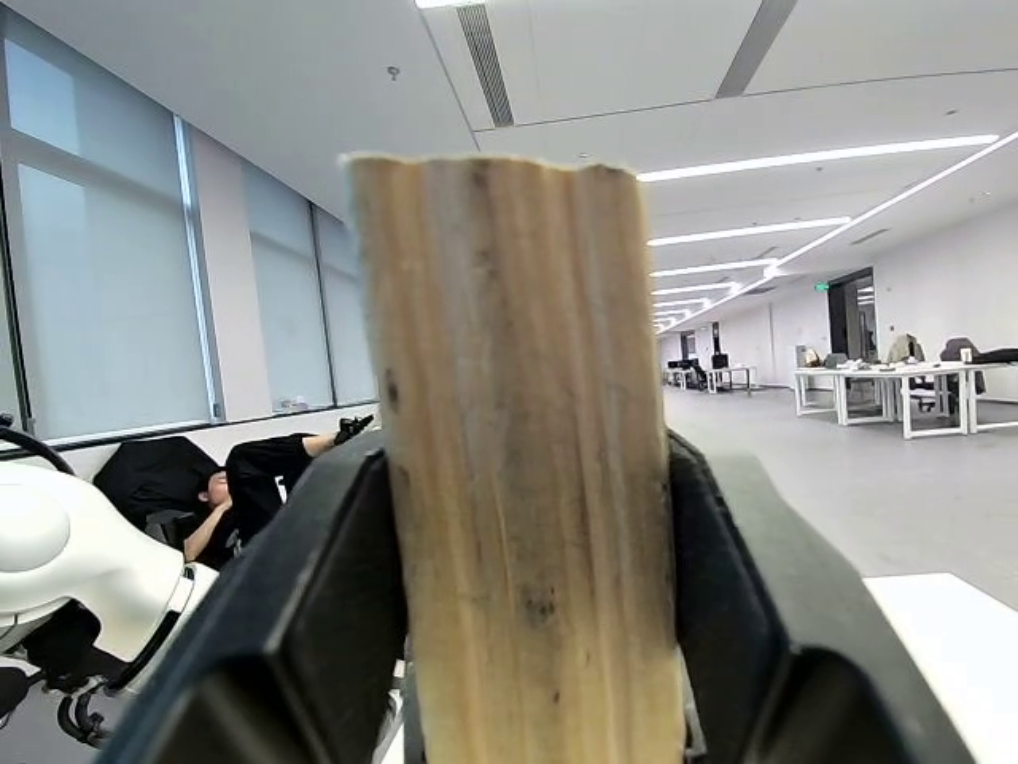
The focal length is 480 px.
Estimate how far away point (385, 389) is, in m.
0.070
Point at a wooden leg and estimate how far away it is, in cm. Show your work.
Position in the image: (506, 266)
Endpoints: (390, 472), (666, 446)
Apparent size = √((666 − 390)² + (472 − 446)²) = 277 px
True size ≈ 4.2 cm
Distance = focal length × true size / apparent size = 480 × 4.2 / 277 = 7.3 cm
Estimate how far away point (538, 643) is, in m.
0.075
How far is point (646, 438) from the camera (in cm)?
7.3
